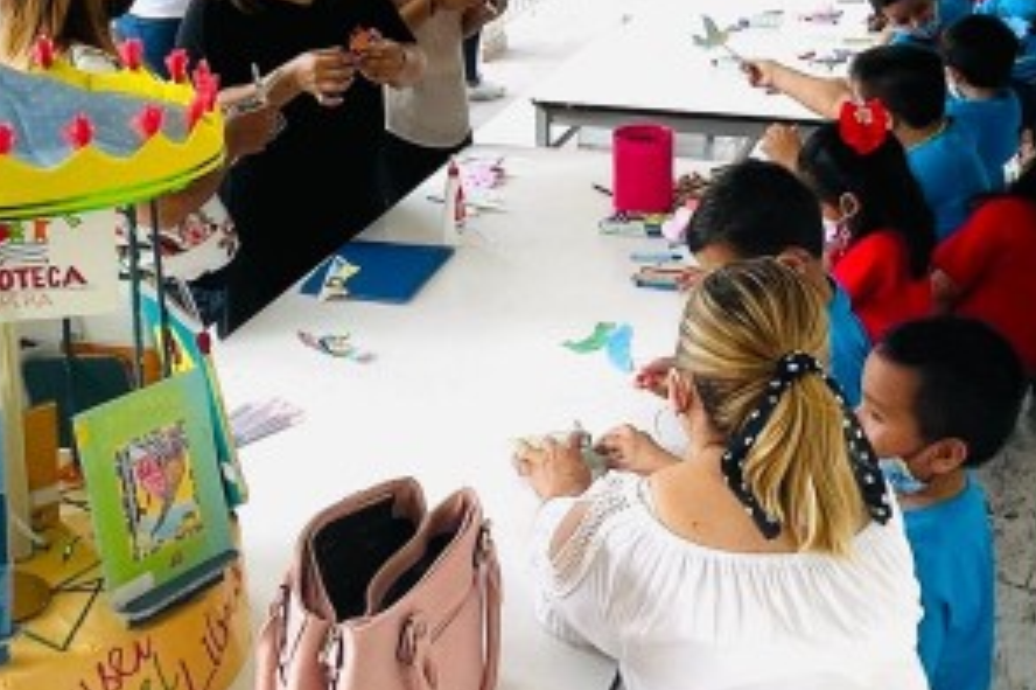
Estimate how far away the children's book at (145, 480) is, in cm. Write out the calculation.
Edge pixels: (140, 387), (180, 602)
Physical size ~ 21.8 cm
Apparent size = sqrt((180 - 140)**2 + (602 - 387)**2) = 219 px
Focal length ~ 1480 px
Distance = focal length * physical size / apparent size = 1480 * 21.8 / 219 = 147.3 cm
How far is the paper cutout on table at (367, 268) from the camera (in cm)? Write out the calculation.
Edge pixels: (298, 290), (453, 248)
Physical size ~ 30.2 cm
Apparent size = sqrt((453 - 298)**2 + (290 - 248)**2) = 161 px
Distance = focal length * physical size / apparent size = 1480 * 30.2 / 161 = 277.6 cm
